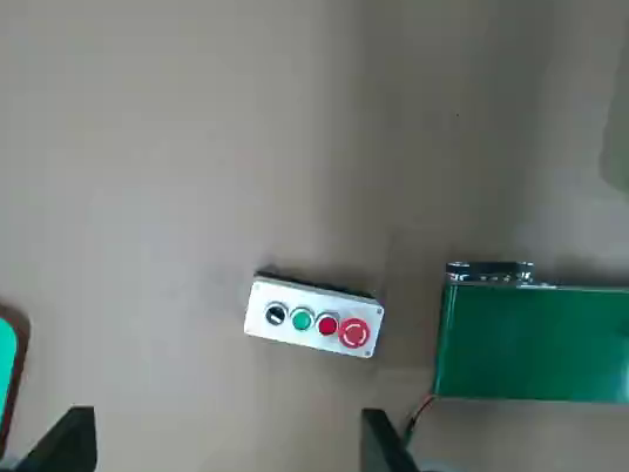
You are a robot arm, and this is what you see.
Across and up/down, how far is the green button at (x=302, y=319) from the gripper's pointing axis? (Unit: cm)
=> 6.0 centimetres right, 6.6 centimetres down
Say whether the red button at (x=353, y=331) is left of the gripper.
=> no
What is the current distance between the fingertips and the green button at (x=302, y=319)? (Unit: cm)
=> 41.9 centimetres
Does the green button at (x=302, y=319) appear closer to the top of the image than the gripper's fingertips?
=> yes
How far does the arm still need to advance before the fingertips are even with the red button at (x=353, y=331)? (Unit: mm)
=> 399 millimetres
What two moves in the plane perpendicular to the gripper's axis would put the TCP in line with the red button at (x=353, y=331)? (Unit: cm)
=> 12.2 centimetres right, 7.8 centimetres down
